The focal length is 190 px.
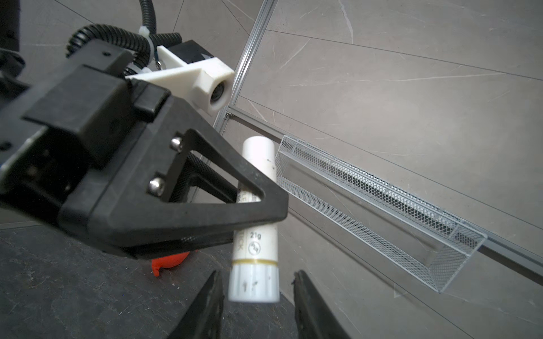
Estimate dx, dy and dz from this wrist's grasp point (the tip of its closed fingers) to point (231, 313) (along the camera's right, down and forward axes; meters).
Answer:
(-0.066, 0.272, 0.360)

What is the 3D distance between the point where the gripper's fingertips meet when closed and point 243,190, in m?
0.04

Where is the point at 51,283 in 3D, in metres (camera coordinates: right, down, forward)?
(-0.374, 0.192, 0.341)

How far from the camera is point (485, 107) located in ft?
1.42

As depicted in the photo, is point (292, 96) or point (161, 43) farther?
point (292, 96)

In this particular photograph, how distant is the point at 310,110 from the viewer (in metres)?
0.64

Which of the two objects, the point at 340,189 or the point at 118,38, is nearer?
the point at 118,38

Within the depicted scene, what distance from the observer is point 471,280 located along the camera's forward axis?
42.5 centimetres

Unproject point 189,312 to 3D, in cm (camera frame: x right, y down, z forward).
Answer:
(-2.5, 4.7, 6.8)

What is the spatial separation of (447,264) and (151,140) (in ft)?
1.82

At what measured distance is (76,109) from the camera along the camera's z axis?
62 mm

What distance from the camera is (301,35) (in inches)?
26.66

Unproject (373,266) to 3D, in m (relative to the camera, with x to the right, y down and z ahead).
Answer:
(0.309, 0.247, 0.514)

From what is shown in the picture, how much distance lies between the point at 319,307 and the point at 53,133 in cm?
10.3

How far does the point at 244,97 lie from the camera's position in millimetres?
782

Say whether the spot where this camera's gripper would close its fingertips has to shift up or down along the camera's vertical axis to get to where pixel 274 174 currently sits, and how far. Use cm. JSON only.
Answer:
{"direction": "up", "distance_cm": 4.8}

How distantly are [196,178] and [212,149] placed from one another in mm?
39

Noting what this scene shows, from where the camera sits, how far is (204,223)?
82 mm

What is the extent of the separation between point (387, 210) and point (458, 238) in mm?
137

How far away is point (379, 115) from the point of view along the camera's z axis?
53.4 centimetres

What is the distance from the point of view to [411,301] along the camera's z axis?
1.541 feet

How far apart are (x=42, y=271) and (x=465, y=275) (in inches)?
34.33

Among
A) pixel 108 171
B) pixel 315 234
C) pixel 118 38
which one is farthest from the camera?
pixel 315 234

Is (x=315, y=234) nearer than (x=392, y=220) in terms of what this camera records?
No

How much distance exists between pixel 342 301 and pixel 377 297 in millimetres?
92

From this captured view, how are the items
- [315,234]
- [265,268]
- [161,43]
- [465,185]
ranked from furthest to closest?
[315,234] → [465,185] → [161,43] → [265,268]

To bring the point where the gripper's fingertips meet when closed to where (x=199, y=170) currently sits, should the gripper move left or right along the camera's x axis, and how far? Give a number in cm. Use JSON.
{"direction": "left", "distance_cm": 3.9}
